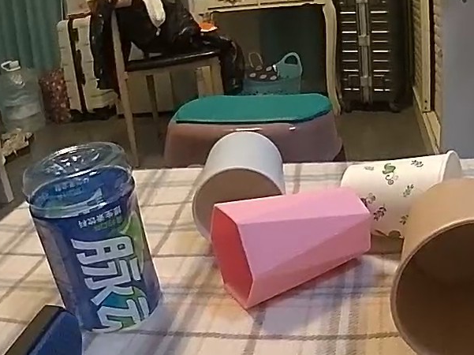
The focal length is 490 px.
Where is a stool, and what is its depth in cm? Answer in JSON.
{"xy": [300, 124], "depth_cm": 85.2}
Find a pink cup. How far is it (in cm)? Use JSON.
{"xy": [270, 245], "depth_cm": 28.7}
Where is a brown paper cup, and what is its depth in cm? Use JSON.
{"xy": [472, 267], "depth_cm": 28.8}
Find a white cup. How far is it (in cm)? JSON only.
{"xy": [244, 166], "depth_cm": 34.9}
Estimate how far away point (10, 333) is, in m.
0.282
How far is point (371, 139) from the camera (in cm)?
211.6
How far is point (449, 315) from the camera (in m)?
0.264
